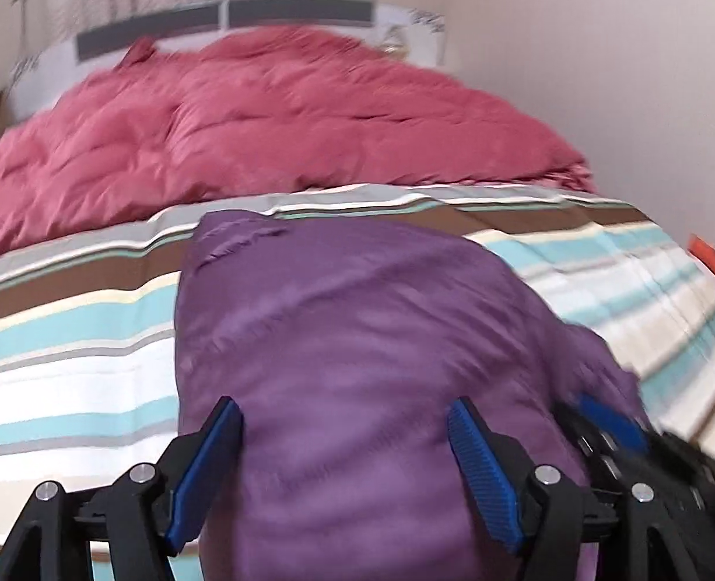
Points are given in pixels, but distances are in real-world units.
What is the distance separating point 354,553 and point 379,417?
4.3cm

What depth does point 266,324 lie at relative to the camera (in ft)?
0.45

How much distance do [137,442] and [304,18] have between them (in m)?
2.29

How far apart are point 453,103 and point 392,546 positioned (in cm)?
103.3

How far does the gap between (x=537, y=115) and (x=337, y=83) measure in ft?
4.19

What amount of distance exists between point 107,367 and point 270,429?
179 millimetres

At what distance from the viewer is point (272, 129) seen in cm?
55.7

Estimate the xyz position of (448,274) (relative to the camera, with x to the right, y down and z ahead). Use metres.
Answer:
(0.040, -0.007, 0.156)

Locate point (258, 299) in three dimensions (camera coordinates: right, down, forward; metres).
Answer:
(-0.041, 0.004, 0.146)

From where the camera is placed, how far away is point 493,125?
773mm

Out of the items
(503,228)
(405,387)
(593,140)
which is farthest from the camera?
(593,140)

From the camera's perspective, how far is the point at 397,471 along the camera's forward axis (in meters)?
0.10

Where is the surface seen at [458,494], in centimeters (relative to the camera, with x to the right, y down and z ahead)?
(3.1, 6.0, 9.2)

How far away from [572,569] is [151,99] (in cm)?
95.5

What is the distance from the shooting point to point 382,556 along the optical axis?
80 mm

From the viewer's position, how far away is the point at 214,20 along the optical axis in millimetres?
1497

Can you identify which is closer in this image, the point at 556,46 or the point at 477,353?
the point at 477,353

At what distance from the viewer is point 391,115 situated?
0.73 metres

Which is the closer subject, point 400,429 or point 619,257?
point 400,429

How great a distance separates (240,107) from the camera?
609mm

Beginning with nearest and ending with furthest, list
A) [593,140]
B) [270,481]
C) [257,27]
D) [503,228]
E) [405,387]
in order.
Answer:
[270,481], [405,387], [503,228], [593,140], [257,27]

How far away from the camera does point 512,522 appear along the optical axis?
0.198ft

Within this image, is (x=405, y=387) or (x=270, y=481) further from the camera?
(x=405, y=387)
